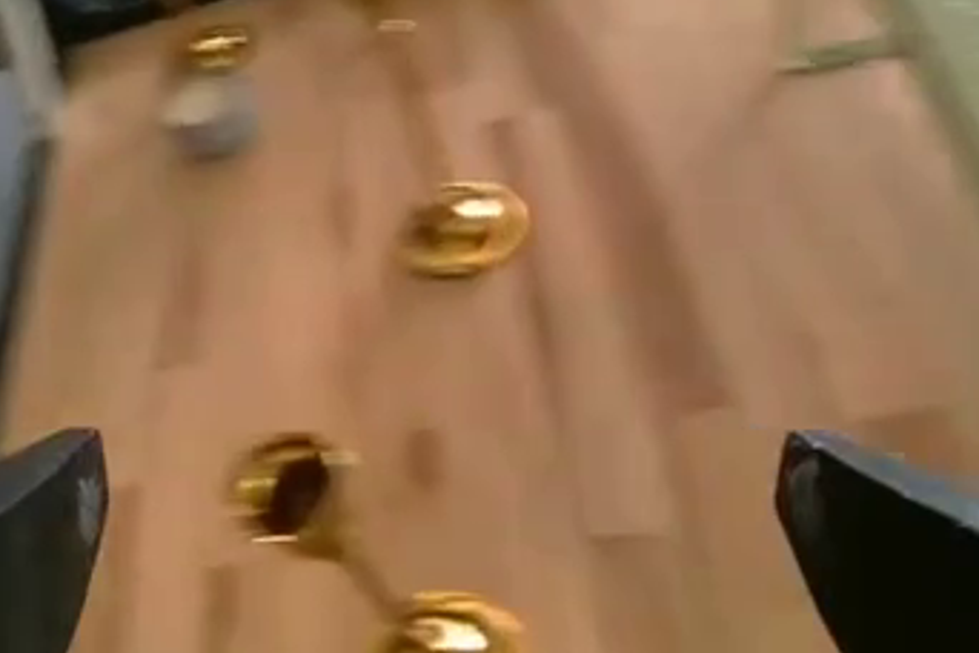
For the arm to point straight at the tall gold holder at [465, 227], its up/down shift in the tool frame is 88 mm down.
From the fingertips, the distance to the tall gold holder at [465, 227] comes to 422 mm.
